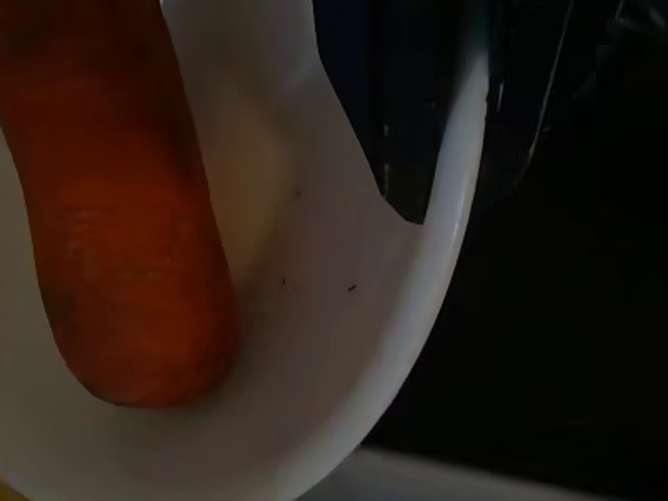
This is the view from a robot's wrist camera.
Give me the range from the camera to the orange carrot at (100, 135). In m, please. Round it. 0.11 m
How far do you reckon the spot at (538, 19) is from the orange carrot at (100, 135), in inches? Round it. 3 in
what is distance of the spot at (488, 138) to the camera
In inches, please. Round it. 3 in
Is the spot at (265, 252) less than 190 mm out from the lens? yep
